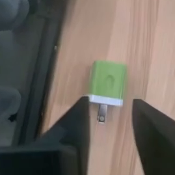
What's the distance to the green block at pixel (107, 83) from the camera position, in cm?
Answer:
Estimated at 18.8 centimetres.
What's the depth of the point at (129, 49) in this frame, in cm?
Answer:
The depth is 22.4 centimetres.
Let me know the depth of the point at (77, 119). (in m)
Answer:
Estimated at 0.078 metres.
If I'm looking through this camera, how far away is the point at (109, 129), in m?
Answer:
Depth: 0.218 metres.
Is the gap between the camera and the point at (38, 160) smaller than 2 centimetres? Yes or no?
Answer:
No.
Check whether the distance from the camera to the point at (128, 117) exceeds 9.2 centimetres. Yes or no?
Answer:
Yes.
